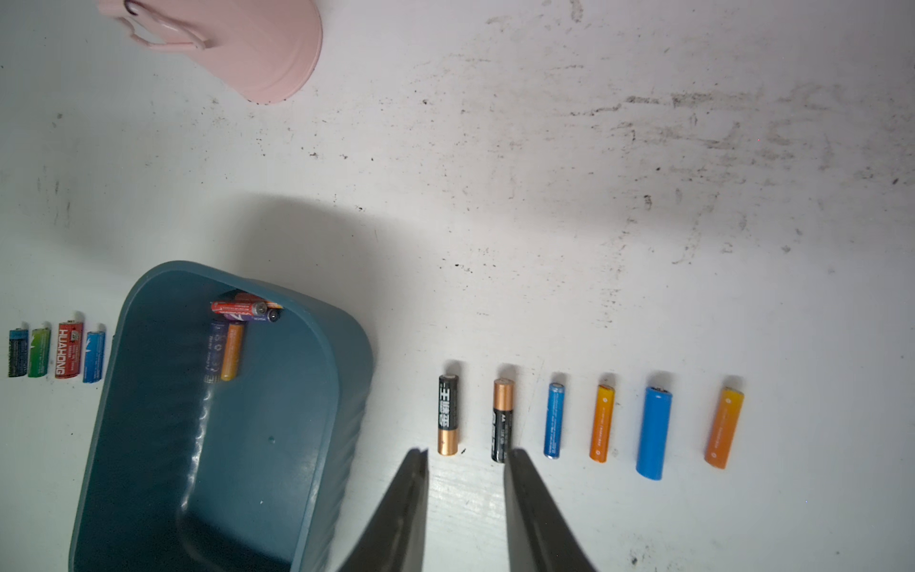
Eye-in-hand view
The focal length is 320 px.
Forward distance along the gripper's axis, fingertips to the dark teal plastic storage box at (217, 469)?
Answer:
10.8 cm
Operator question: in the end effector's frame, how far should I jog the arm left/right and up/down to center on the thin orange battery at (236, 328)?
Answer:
17.7 cm to the left and 5.4 cm down
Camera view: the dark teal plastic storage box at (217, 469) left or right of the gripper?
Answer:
Left
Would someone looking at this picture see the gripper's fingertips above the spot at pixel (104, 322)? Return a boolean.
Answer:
False
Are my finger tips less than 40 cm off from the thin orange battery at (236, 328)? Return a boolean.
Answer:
True
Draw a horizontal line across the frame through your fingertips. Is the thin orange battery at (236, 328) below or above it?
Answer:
Above
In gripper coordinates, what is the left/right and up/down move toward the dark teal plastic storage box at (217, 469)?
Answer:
19.8 cm to the left and 15.6 cm down
